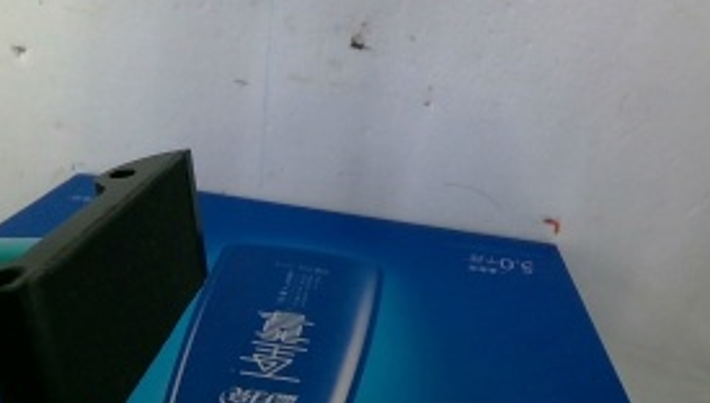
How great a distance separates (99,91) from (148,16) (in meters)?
0.045

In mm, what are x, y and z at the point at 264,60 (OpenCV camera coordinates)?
(-41, -66, 262)

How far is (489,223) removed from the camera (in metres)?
0.288

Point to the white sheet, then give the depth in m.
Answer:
(517, 16), 0.244 m

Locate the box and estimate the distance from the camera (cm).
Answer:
[440,365], 19.6 cm

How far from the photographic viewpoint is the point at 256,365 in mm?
186

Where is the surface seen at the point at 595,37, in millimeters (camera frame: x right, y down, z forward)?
(112, -76, 245)

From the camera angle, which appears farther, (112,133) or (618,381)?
(112,133)

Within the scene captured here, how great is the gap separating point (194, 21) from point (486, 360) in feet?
0.627

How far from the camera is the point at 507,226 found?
28.8cm

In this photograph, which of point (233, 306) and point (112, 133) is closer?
point (233, 306)

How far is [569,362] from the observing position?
20.5cm

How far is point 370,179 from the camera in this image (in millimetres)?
283

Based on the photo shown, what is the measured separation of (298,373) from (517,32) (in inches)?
6.79

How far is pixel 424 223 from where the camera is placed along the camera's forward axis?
291 millimetres

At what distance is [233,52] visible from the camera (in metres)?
0.262

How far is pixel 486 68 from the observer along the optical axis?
25.5 centimetres

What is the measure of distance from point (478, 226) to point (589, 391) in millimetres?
112
